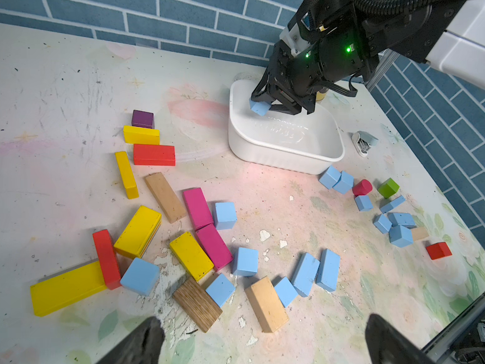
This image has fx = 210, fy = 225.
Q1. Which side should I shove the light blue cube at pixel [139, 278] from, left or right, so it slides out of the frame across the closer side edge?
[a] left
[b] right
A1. [b]

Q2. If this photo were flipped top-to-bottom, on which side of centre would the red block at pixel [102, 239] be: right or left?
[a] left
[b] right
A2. [a]

